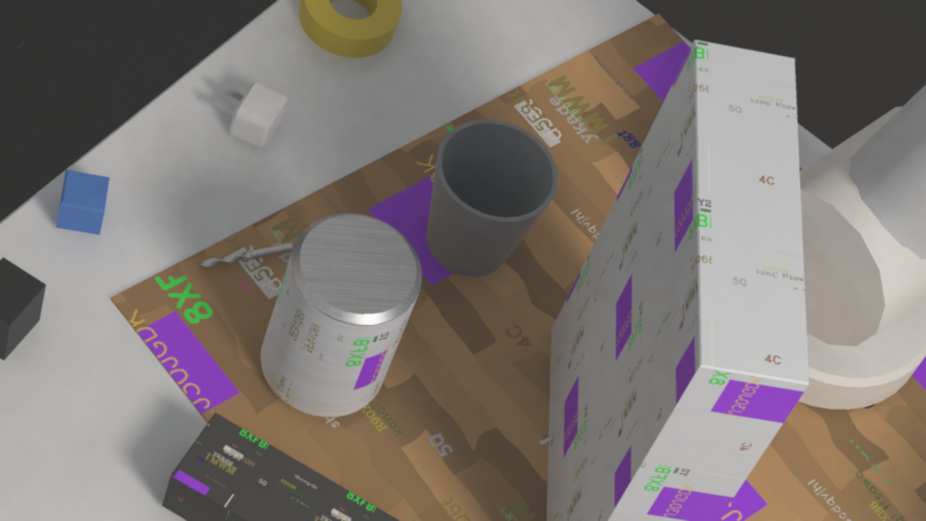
By my estimate, the block @ (82, 202) is one hundred forty-eight centimetres from the camera.
Pixel (861, 508) is at a depth of one hundred fifty-two centimetres.
The camera sees the cup @ (490, 185) at a depth of one hundred fifty-six centimetres.
From the lens, pixel (229, 518) is about one hundred thirty-nine centimetres away.
In camera coordinates, the can @ (340, 314) has a depth of one hundred thirty-eight centimetres.
